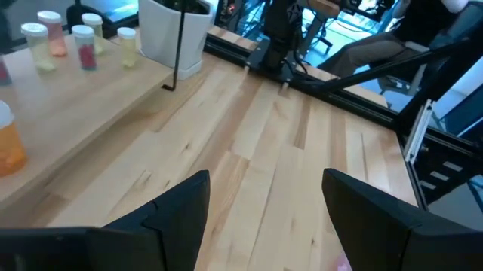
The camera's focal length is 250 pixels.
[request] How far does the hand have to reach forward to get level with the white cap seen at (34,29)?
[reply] Roughly 25.2 centimeters.
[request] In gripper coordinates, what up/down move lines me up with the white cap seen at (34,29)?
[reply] It's 8.1 centimeters up.
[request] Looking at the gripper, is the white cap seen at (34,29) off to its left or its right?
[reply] Going by the photo, left.
